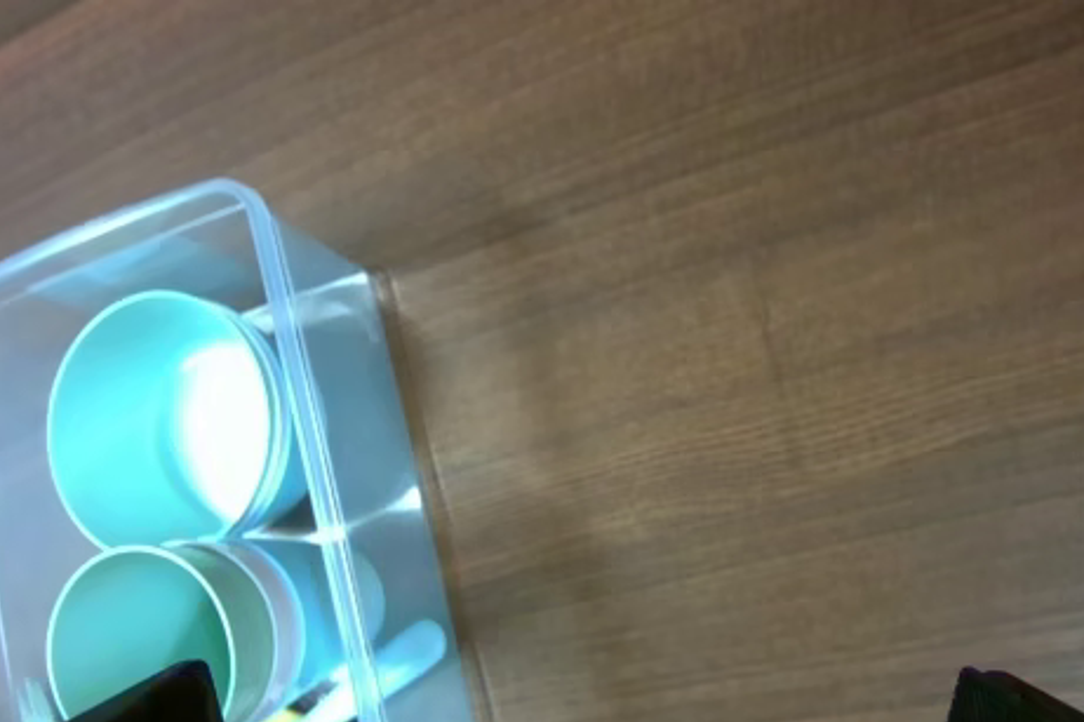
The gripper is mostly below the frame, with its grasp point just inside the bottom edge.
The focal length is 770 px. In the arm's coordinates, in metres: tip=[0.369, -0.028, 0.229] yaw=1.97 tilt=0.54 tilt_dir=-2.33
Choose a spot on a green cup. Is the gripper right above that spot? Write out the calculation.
Green cup: pixel (158, 607)
Going straight down, the gripper lands at: (734, 534)
Gap right in the picture ≈ -0.208 m
Gap up in the picture ≈ -0.026 m
Picture right, in the arm's axes = (cos(yaw), sin(yaw)) = (cos(1.97), sin(1.97)) = (-0.389, 0.921)
Picture up, in the arm's axes = (-sin(yaw), cos(yaw)) = (-0.921, -0.389)
Move = gap right · picture right + gap up · picture up = -0.208 · (-0.389, 0.921) + (-0.026) · (-0.921, -0.389) = (0.105, -0.181) m
Target = tip + move = (0.369, -0.028) + (0.105, -0.181) = (0.474, -0.209) m
Distance to move = √(0.105² + (-0.181)²) = 0.209 m
Lined up (within 0.02 m)? 0.209 ≥ 0.02, so no
